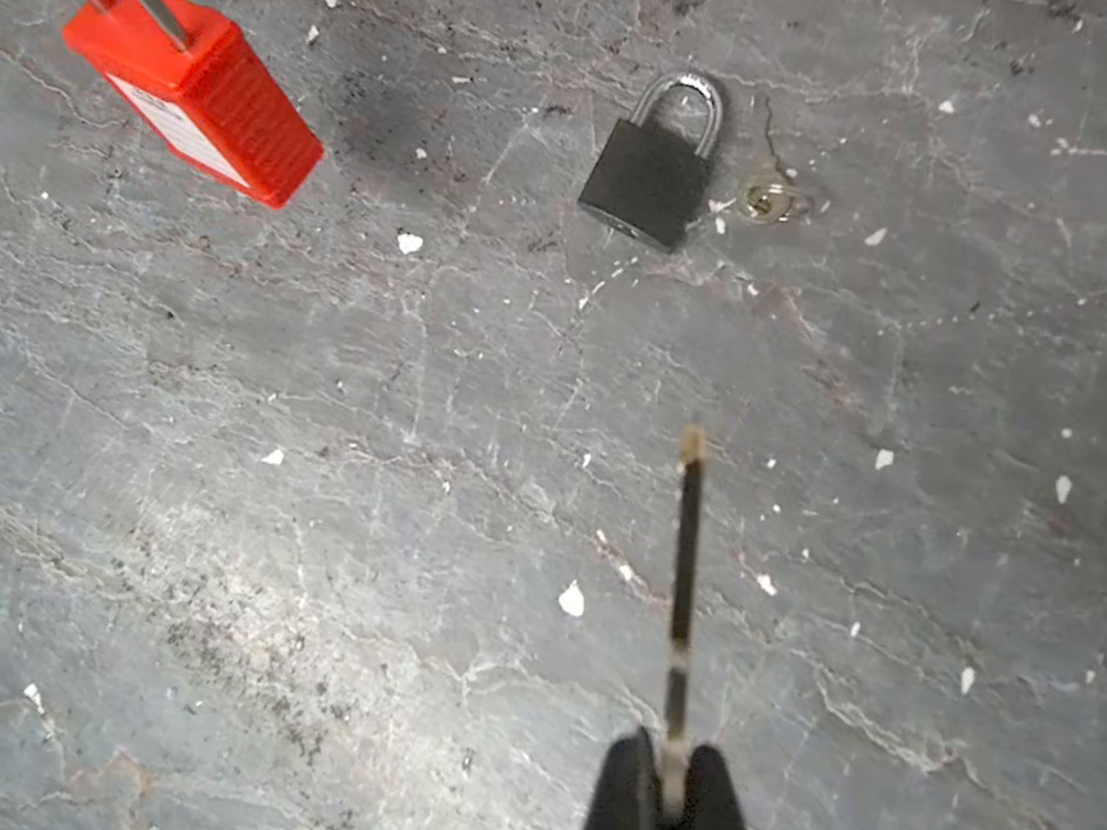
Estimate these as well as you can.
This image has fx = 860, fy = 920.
Which side of the red padlock near <159, 44> is the inner side, facing the black padlock near <644, 187>, in the image, left or right? -> right
Which way does the red padlock near <159, 44> slide in the picture if it's pulled toward the black padlock near <644, 187>, right or left? -> right
